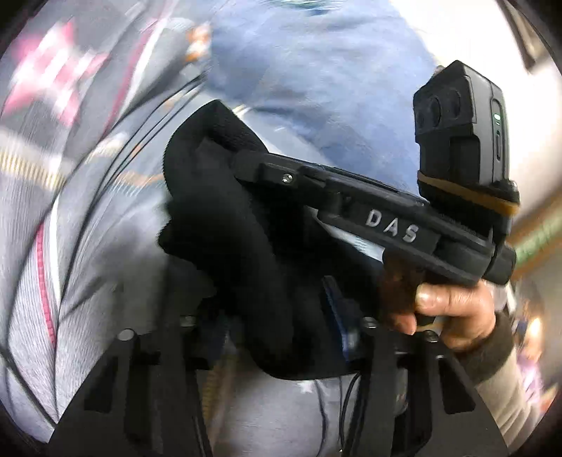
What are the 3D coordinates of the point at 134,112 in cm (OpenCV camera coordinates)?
(-13.2, -10.9, 14.5)

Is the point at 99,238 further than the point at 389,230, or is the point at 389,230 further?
the point at 99,238

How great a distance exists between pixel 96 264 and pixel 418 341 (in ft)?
0.560

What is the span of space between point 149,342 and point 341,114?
1.502ft

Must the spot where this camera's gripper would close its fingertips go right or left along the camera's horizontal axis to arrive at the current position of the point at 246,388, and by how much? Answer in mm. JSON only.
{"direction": "left", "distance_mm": 22}

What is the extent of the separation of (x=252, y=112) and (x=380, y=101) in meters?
0.276

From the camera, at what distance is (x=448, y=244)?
2.45 inches

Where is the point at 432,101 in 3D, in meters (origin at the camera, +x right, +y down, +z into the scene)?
(0.087, -0.073, 0.083)

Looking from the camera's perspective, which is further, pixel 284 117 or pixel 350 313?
pixel 284 117

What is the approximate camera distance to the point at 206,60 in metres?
0.277

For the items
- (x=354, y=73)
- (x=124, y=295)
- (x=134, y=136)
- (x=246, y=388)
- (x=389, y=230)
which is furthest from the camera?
(x=354, y=73)

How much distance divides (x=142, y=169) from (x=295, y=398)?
223 millimetres

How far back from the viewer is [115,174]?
12.7 cm

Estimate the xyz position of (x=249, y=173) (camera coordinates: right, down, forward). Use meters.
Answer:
(-0.016, -0.032, 0.117)

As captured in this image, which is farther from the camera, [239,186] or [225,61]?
[225,61]

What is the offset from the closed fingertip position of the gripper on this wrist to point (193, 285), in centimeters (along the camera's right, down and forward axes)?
(-5.7, 0.2, 0.4)

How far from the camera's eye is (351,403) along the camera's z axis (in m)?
0.164

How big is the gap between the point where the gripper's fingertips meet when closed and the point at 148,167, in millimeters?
138

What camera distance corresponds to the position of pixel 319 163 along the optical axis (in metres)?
0.394

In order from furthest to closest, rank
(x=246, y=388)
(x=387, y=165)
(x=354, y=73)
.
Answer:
(x=387, y=165)
(x=354, y=73)
(x=246, y=388)

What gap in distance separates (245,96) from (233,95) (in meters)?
0.023

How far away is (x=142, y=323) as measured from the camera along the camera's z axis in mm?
101

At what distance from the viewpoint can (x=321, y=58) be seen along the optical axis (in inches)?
12.08

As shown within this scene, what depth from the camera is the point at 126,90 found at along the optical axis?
12.2 centimetres

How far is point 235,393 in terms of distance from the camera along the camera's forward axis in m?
0.115

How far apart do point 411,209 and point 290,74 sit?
37.7 cm

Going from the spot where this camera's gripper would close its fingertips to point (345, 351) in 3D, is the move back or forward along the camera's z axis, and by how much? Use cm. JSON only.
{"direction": "back", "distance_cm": 5.8}
